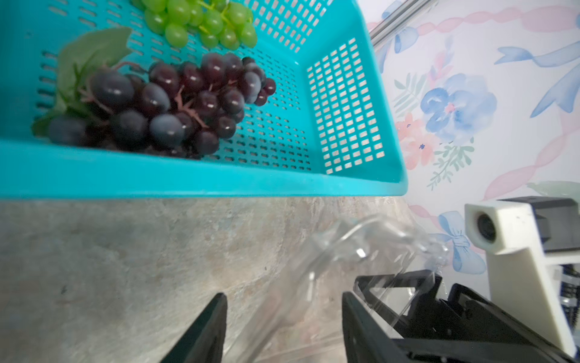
What's the approach distance from the fingertips to the leaf at <99, 48> (meters)?
=> 0.065
Looking at this frame, how far are the fingertips from the teal basket at <313, 144> (meters)?
=> 0.234
Please tell me how far I should go up or down in the gripper's own frame to center on the leaf at <99, 48>. Report lengths in meters.
=> 0.100 up
What's the lateral misalignment of the leaf at <99, 48> relative to the jaws (meters)?
=> 0.099 to the left
